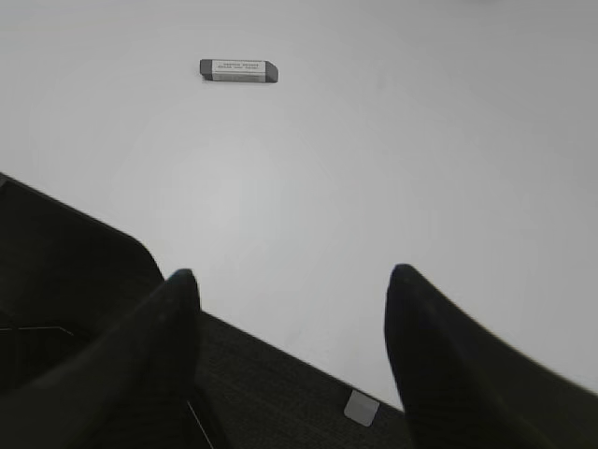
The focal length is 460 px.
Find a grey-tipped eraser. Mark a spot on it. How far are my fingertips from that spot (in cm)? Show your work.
Where the fingertips would meet: at (296, 303), depth ≈ 12.1 cm
Grey-tipped eraser: at (212, 69), depth ≈ 37.6 cm
Forward = object depth - fingertip depth = 37.6 - 12.1 = 25.5 cm
Right of the fingertips ≈ -7.1 cm
Down from the fingertips ≈ -13.8 cm
Straight-line distance = √(forward² + right² + down²) = √(25.5² + (-7.1)² + (-13.8)²) = 29.9 cm
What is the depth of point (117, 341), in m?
0.084
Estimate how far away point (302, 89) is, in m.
0.387
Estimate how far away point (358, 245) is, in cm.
33.7
